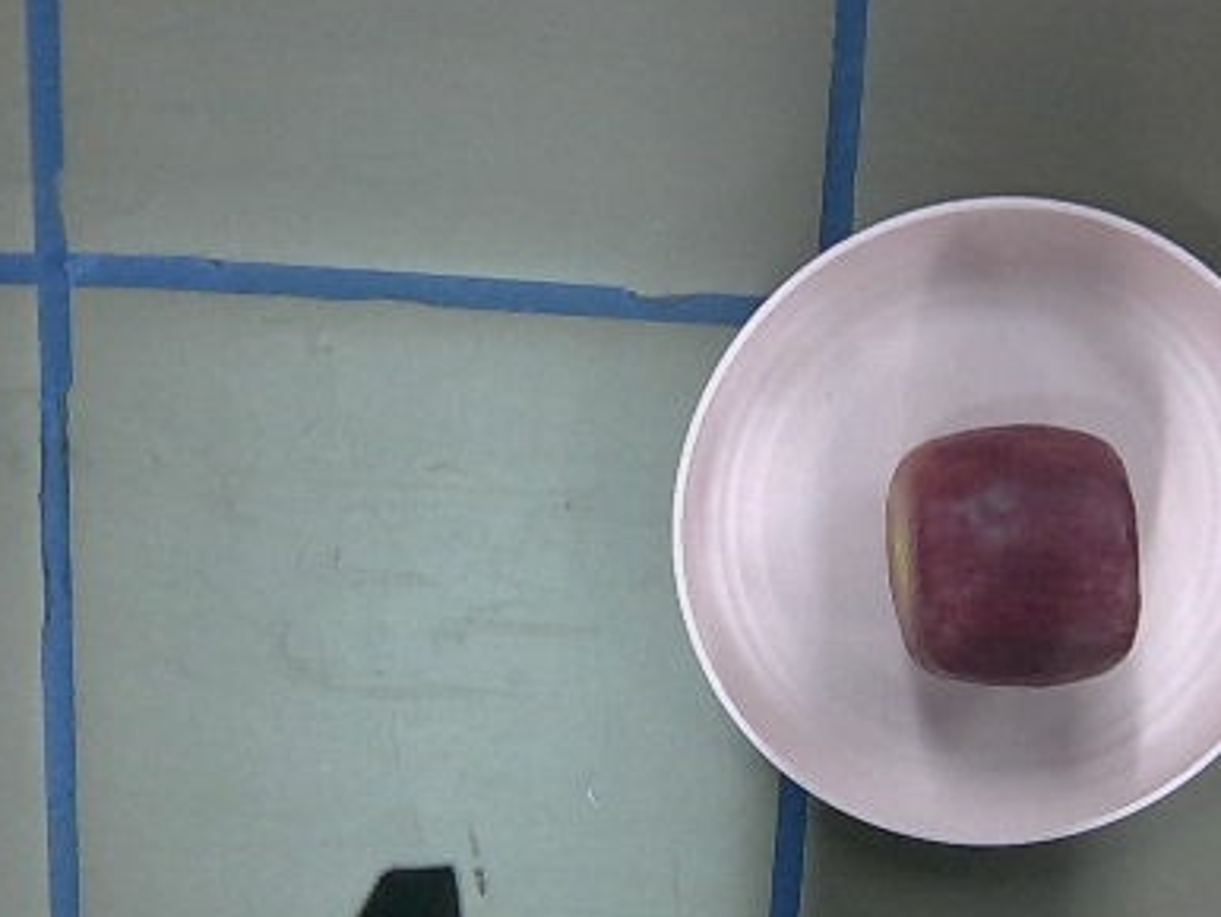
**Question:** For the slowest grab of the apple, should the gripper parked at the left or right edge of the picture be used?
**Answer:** left

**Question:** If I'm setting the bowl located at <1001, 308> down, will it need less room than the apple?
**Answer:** no

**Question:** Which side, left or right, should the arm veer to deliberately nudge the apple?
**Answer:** right

